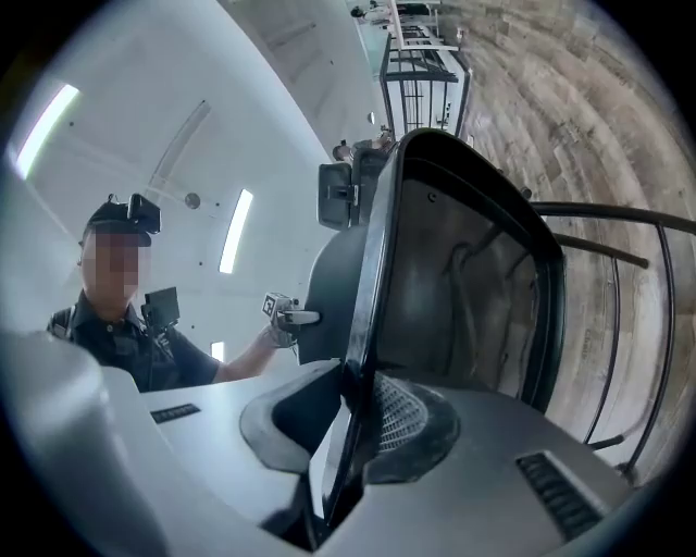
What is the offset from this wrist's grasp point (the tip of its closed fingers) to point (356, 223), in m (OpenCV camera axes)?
(0.030, -0.333, 0.688)

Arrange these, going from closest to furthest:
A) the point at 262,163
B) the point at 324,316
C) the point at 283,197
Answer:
the point at 324,316 → the point at 262,163 → the point at 283,197

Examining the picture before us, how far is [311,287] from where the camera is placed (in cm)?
44.3

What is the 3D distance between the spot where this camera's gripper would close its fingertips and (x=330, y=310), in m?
0.31

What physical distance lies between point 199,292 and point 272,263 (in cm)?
178.0

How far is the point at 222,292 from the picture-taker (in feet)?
8.45

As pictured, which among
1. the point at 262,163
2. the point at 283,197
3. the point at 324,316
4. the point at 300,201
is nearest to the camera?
the point at 324,316

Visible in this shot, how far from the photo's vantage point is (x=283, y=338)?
17.11 inches

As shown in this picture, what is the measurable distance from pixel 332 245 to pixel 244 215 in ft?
7.46

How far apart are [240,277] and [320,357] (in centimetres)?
331.8

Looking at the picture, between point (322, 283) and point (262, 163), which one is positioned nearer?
point (322, 283)

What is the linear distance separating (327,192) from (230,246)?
1.91m

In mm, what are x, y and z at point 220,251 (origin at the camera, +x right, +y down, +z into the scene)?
(-2323, -490, 2434)

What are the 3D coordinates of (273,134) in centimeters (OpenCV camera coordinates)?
(-134.2, -249.9, 211.8)

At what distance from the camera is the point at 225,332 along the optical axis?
2.67 meters

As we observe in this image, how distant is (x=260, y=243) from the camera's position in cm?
327.4

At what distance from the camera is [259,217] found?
3.09 metres

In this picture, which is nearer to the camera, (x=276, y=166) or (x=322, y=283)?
(x=322, y=283)

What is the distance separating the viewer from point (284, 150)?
2.53 meters

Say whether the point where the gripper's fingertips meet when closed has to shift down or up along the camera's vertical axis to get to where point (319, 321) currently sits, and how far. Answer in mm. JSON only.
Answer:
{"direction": "down", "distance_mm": 59}

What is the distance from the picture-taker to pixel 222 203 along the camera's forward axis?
2.28 m

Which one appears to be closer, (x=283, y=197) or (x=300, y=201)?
(x=283, y=197)

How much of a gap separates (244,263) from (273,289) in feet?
3.56

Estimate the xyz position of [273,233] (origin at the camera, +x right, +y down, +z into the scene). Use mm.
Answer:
(-1833, -1086, 3572)

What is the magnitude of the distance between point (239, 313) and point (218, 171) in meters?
2.71

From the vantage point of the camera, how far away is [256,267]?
10.750ft
